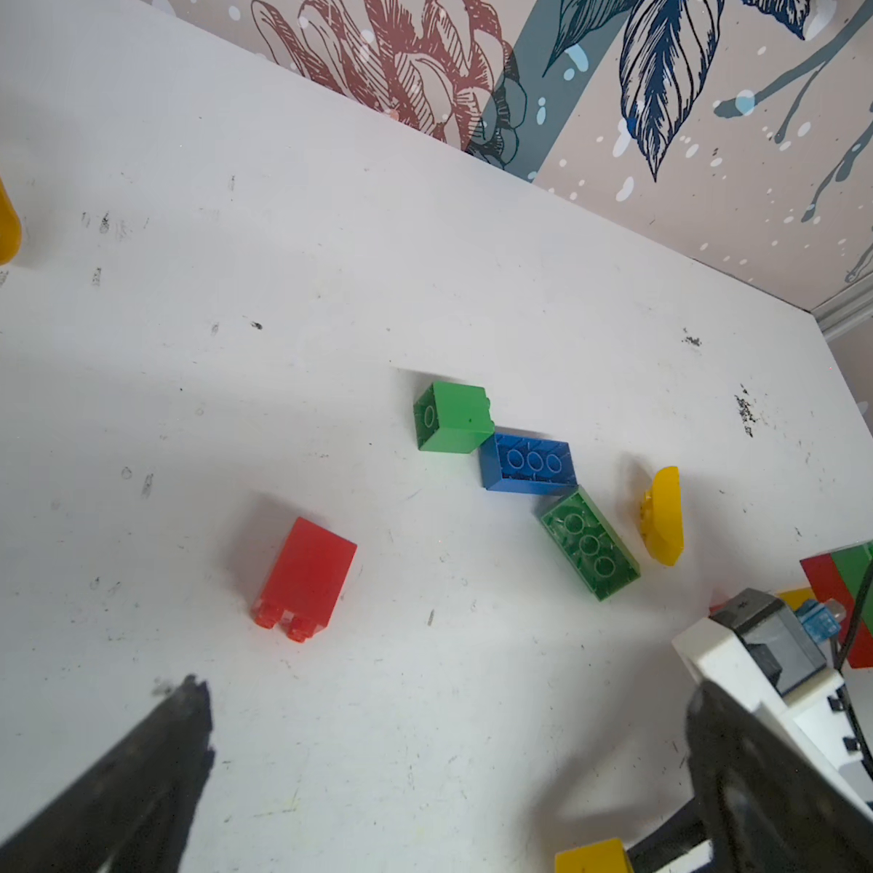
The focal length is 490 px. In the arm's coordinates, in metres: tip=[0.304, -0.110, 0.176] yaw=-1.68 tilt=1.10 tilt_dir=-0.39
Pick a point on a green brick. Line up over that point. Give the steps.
Green brick: at (581, 532)
Going straight down, the gripper lands at: (273, 732)
Gap right in the image ≈ 0.175 m
Gap up in the image ≈ 0.109 m
Image right, in the arm's axes = (cos(yaw), sin(yaw)) = (cos(-1.68), sin(-1.68)) = (-0.109, -0.994)
Image up, in the arm's axes = (-sin(yaw), cos(yaw)) = (0.994, -0.109)
Move = gap right × image right + gap up × image up = 0.175 × (-0.109, -0.994) + 0.109 × (0.994, -0.109) = (0.089, -0.186) m
Goal = tip + move = (0.304, -0.110) + (0.089, -0.186) = (0.393, -0.296) m
Distance to move = √(0.089² + (-0.186)²) = 0.206 m
Lined up to begin with (within 0.02 m)? 0.206 ≥ 0.02, so no
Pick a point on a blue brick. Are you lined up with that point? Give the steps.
Blue brick: at (528, 465)
Going straight down, the gripper lands at: (273, 732)
Gap right in the image ≈ 0.134 m
Gap up in the image ≈ 0.144 m
Image right, in the arm's axes = (cos(yaw), sin(yaw)) = (cos(-1.68), sin(-1.68)) = (-0.109, -0.994)
Image up, in the arm's axes = (-sin(yaw), cos(yaw)) = (0.994, -0.109)
Move = gap right × image right + gap up × image up = 0.134 × (-0.109, -0.994) + 0.144 × (0.994, -0.109) = (0.129, -0.149) m
Goal = tip + move = (0.304, -0.110) + (0.129, -0.149) = (0.433, -0.259) m
Distance to move = √(0.129² + (-0.149)²) = 0.197 m
Lined up (within 0.02 m)? 0.197 ≥ 0.02, so no
